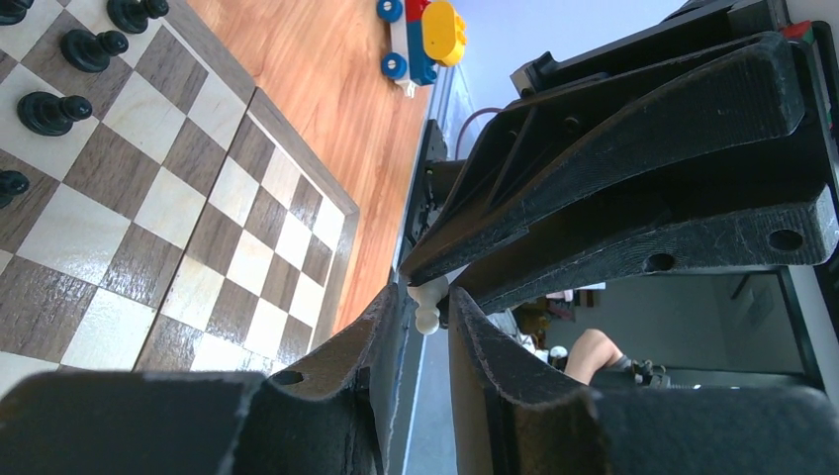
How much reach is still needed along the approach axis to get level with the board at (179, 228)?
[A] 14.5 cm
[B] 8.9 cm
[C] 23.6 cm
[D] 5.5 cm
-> D
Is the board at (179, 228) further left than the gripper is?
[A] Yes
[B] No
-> A
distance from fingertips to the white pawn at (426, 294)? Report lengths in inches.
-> 0.2 in
